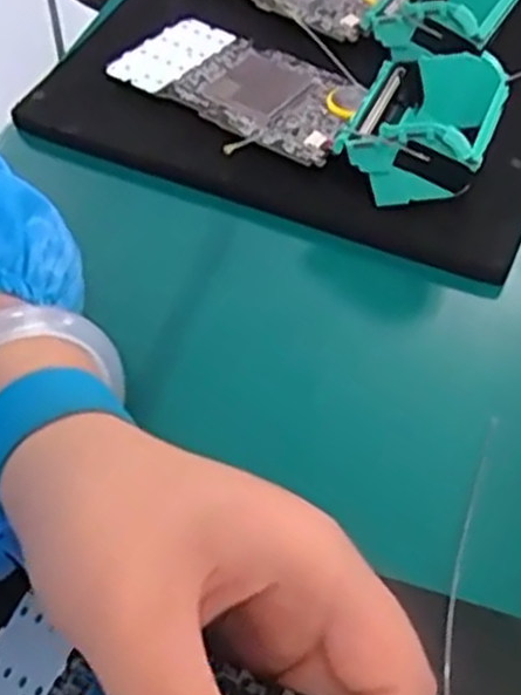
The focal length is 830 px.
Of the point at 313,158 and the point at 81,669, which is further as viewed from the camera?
the point at 313,158

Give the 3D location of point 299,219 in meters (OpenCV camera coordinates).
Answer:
(0.018, -0.059, 0.382)

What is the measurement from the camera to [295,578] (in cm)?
18.5

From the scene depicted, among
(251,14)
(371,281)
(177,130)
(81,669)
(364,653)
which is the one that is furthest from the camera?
(251,14)

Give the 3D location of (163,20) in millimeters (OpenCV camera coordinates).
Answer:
(-52, -177, 451)

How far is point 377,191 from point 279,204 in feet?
0.153

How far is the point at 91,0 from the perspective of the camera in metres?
1.007

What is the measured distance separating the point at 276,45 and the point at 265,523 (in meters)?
0.314

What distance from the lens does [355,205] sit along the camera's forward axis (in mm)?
375

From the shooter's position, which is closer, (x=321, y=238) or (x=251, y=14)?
(x=321, y=238)

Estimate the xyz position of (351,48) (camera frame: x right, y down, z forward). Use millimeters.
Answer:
(47, -155, 424)

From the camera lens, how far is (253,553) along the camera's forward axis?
0.187m

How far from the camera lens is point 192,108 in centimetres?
40.5

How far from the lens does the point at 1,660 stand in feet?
0.838

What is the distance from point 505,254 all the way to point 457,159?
0.050 m

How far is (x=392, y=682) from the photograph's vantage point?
7.06 inches

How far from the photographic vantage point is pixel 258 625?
19.2cm

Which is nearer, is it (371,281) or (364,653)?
(364,653)

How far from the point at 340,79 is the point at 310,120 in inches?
1.30

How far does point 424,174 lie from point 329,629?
0.727 feet

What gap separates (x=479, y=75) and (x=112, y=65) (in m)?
0.183

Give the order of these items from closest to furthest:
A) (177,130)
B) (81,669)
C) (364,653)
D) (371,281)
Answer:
(364,653), (81,669), (371,281), (177,130)

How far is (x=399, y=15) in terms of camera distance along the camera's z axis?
0.400m
